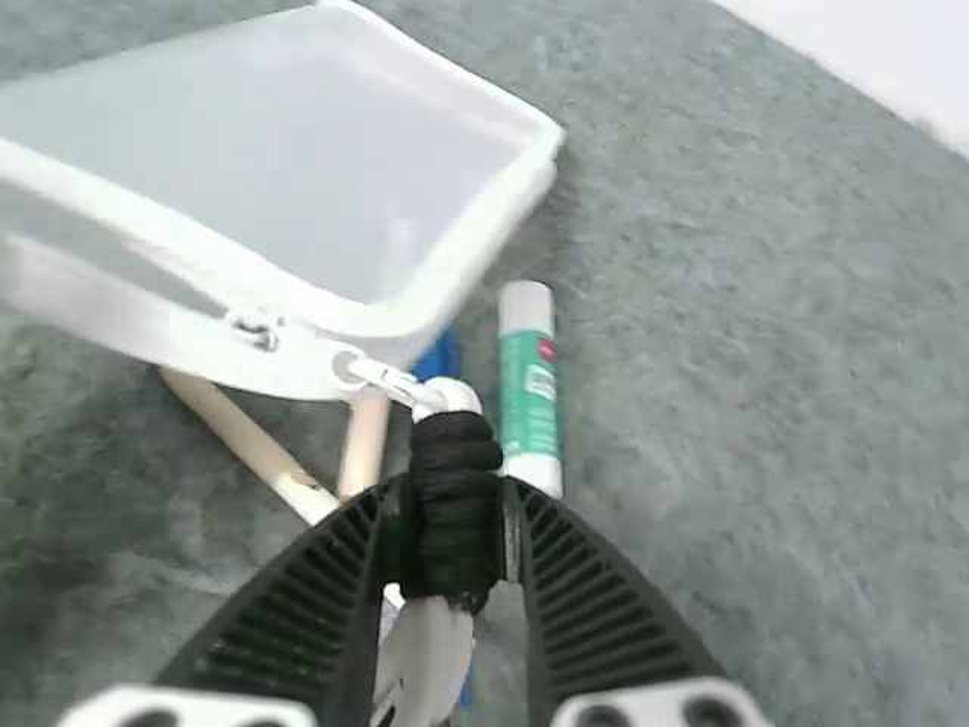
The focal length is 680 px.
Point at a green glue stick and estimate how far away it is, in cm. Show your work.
Location: (530, 386)
Opposite edges: (501, 391), (557, 388)
Span in pixels = √((557 − 501)² + (391 − 388)²) = 56 px
True span ≈ 2.0 cm
Distance = focal length × true span ÷ span in pixels = 680 × 2.0 ÷ 56 = 24.3 cm
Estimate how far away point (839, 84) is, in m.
0.349
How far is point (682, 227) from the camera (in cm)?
28.8
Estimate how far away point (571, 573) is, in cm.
10.2
